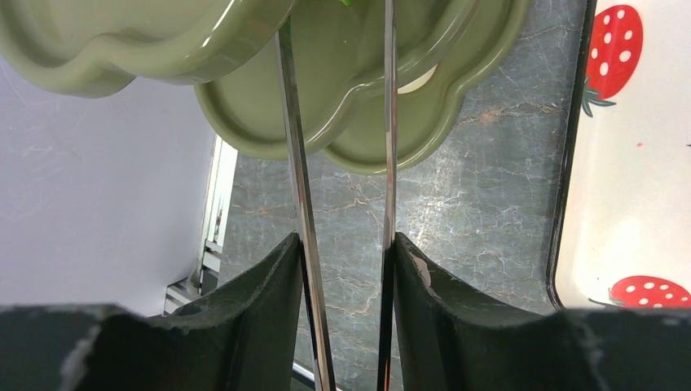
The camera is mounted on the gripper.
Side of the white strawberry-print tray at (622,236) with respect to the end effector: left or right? right
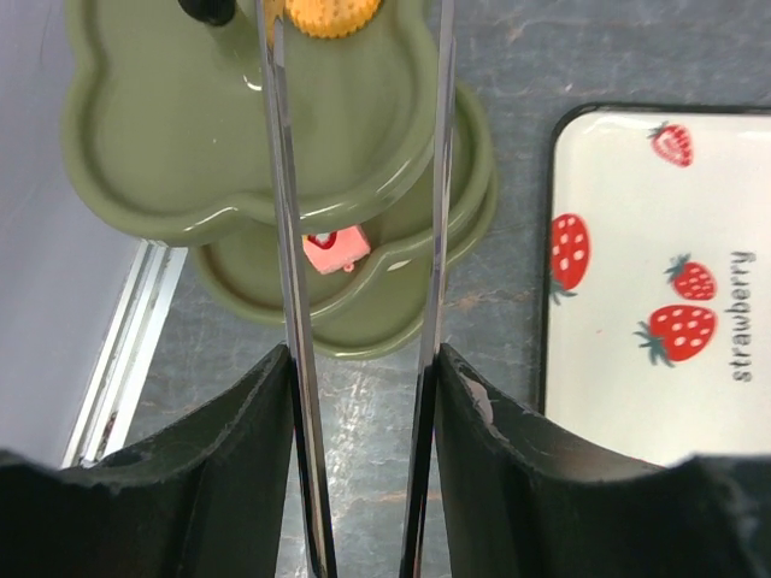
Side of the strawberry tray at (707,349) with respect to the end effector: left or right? right
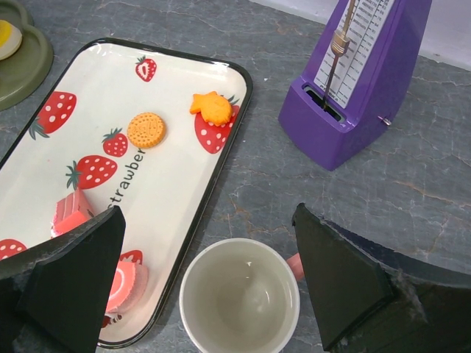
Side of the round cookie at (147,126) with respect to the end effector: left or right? left
